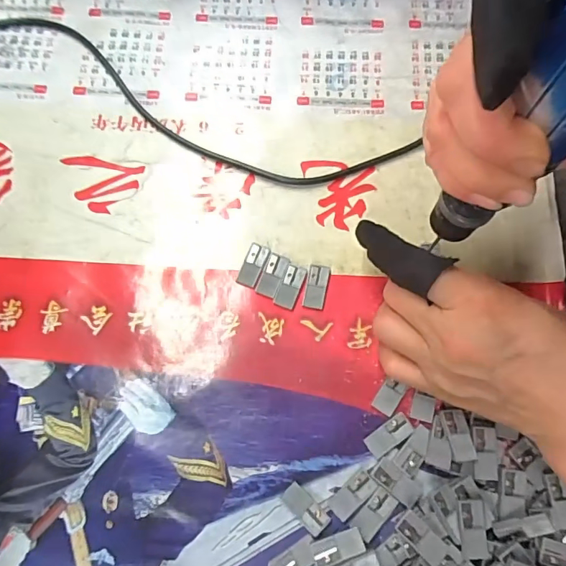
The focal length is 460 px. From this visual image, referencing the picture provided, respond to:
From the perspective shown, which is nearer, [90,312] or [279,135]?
[90,312]

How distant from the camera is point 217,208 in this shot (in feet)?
1.02

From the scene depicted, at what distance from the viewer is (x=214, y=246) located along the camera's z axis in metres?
0.30

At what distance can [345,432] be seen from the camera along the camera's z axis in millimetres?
271

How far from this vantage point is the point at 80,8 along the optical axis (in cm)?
35.8

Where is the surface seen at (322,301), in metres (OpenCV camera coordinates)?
(0.025, 0.012, 0.291)

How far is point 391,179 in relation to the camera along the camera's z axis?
0.32m

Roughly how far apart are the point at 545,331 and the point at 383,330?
0.08 meters

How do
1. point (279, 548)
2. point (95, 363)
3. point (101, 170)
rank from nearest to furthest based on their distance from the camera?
point (279, 548)
point (95, 363)
point (101, 170)

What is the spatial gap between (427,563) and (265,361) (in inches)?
5.40

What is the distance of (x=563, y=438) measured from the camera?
0.22 metres

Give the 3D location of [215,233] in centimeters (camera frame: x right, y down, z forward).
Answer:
(-4.5, -3.3, 30.7)

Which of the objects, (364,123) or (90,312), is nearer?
(90,312)

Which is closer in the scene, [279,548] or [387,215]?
[279,548]

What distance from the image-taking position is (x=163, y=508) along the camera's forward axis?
0.26 meters

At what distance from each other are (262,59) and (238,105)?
43mm

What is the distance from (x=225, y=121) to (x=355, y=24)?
0.424ft

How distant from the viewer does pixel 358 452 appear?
26.7 centimetres

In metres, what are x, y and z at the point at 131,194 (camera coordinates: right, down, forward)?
(-0.103, -0.061, 0.316)

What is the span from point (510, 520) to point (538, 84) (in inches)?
8.50

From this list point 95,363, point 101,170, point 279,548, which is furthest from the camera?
point 101,170

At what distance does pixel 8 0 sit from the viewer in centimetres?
36.2

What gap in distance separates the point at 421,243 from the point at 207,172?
15.2 centimetres
